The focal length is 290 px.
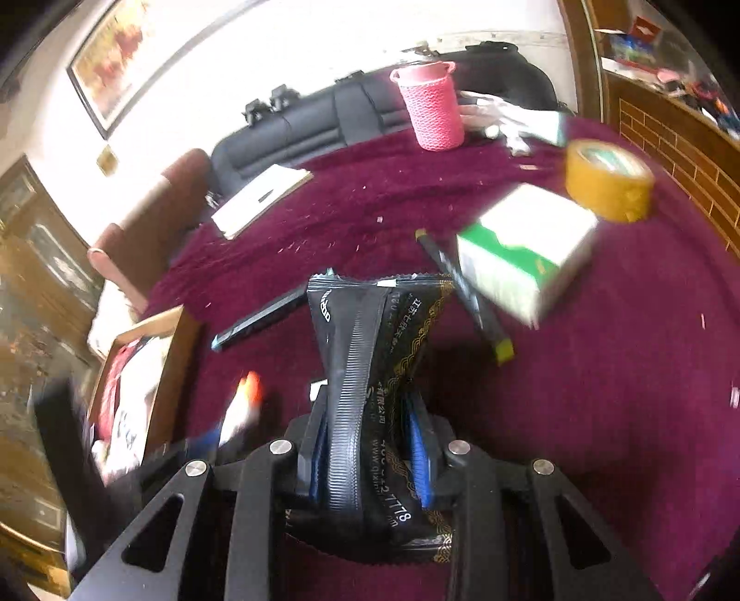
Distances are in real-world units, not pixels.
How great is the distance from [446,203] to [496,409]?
9.03 inches

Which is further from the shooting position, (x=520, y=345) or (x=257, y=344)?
(x=257, y=344)

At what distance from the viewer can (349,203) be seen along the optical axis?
1.199 feet

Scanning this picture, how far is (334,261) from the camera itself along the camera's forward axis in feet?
0.976

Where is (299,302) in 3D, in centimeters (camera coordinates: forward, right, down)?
(26.9, -6.4, -1.5)

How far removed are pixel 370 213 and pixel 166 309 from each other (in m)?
0.362

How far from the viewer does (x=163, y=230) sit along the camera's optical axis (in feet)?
3.784

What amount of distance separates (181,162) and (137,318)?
95.7 centimetres

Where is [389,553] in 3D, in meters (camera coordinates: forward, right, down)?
(0.066, 0.008, 0.074)

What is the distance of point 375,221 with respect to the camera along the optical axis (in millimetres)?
316

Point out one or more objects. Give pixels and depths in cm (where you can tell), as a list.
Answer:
- green-and-white carton [523, 249]: 16.9 cm
- black packet [370, 369]: 9.3 cm
- tape roll [606, 180]

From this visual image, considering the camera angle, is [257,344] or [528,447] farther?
[257,344]

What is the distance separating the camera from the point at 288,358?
0.788 ft

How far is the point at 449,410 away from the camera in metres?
0.170

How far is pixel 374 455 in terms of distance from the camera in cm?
8.2

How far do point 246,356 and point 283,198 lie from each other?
0.327 meters

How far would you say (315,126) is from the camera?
112.3 centimetres

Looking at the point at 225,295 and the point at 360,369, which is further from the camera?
the point at 225,295
